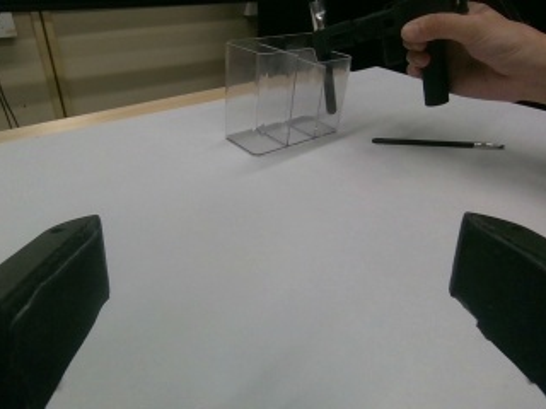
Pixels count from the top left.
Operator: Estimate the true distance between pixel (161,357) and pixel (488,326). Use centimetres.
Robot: 15.0
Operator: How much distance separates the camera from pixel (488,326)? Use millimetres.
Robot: 86
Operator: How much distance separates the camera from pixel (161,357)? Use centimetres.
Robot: 18.1
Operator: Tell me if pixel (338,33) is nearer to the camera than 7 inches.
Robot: no
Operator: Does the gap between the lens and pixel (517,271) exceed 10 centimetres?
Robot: no
